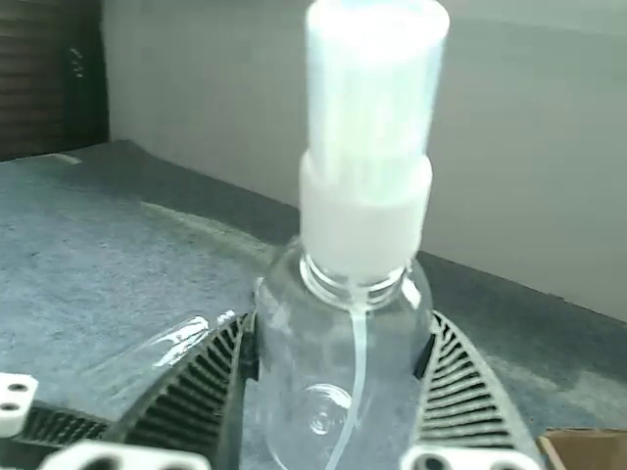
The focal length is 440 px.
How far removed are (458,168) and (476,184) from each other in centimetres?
2.4

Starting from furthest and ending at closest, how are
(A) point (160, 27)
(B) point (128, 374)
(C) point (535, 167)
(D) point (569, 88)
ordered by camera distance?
(A) point (160, 27) > (C) point (535, 167) > (D) point (569, 88) > (B) point (128, 374)

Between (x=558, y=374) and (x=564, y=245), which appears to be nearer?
(x=558, y=374)

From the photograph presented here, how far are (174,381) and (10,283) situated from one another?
368 mm

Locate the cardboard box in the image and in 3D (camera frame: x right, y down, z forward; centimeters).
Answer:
[586, 448], at (14.8, 12.0, 24.9)

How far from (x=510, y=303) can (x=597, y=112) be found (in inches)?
7.32

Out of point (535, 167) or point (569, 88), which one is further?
point (535, 167)

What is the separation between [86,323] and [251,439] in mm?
166

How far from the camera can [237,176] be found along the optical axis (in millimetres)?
621

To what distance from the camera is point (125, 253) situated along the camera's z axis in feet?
1.421

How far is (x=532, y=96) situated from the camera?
0.401 metres

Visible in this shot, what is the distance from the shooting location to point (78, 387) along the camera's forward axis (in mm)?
286

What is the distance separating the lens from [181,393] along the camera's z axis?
87 mm

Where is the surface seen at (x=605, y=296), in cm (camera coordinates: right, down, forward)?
(26.8, 5.8, 42.2)

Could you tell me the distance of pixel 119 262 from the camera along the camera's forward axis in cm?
41.7

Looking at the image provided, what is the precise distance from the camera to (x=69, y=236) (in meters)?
0.450

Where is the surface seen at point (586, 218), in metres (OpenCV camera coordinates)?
(0.242, -0.016, 0.411)

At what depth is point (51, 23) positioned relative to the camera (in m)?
0.617
